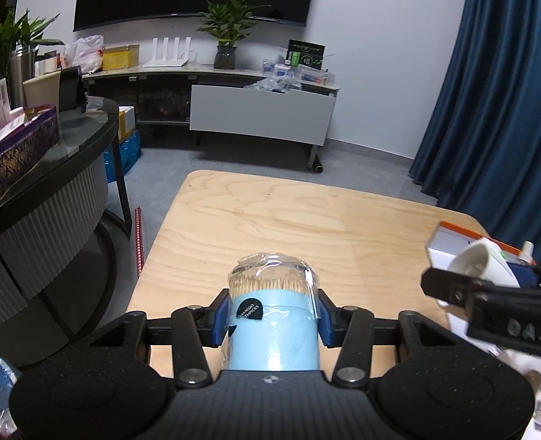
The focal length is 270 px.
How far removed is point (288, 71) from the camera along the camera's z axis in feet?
3.222

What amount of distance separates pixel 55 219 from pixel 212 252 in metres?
0.267

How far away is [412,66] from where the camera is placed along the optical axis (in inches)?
41.78

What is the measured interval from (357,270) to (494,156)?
3.376ft

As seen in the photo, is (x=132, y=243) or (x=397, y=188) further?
(x=397, y=188)

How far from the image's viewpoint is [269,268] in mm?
127

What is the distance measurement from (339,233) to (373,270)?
0.060 metres

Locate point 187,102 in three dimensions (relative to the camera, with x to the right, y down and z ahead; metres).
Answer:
(-0.343, -0.487, 1.000)

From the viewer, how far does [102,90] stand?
88.5 cm

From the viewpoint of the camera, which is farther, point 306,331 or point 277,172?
point 277,172

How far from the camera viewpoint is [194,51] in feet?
3.438

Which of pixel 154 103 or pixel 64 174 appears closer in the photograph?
pixel 64 174

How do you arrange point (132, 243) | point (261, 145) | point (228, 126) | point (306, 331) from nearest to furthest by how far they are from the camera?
point (306, 331), point (132, 243), point (228, 126), point (261, 145)

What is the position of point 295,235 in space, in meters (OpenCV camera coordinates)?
(0.026, 0.016, 0.281)

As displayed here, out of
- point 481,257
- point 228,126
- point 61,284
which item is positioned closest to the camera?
point 481,257

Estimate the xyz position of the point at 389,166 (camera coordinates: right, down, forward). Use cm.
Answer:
(67.8, -31.0, 140.5)

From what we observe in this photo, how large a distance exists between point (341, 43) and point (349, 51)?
55mm

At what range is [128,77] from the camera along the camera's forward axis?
87.9cm

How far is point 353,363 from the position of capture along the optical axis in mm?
63

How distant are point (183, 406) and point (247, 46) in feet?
4.379

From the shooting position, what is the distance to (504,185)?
2.510 ft

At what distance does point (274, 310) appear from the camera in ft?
0.357

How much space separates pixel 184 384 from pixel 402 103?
1506 mm
